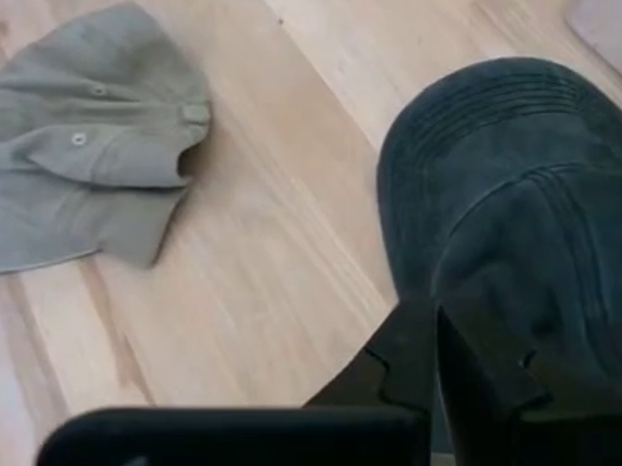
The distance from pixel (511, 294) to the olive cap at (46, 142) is 11 inches.
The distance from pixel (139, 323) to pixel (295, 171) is 5 inches.
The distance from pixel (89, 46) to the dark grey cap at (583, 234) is 13 inches.
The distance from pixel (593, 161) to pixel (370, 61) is 6 inches.
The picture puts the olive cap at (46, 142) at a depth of 13 inches.
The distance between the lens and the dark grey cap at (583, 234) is 8 inches.
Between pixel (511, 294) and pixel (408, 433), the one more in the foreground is pixel (408, 433).
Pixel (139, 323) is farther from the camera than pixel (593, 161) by 3 inches.
